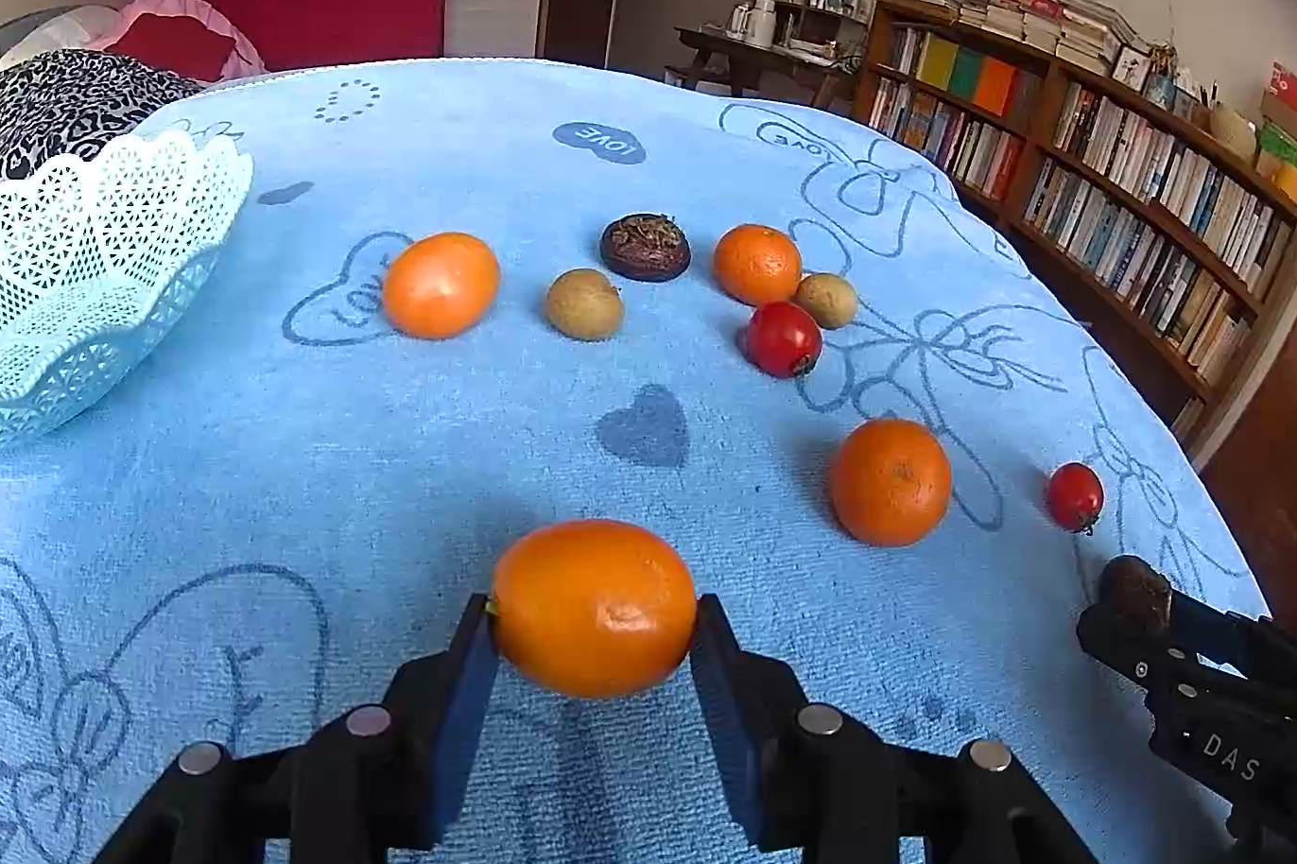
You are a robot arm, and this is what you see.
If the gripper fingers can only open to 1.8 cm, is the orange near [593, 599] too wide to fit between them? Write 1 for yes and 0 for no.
1

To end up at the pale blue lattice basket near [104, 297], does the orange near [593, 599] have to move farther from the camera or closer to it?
farther

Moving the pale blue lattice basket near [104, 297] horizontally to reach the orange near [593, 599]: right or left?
right

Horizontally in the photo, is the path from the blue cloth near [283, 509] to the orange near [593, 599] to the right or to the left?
right

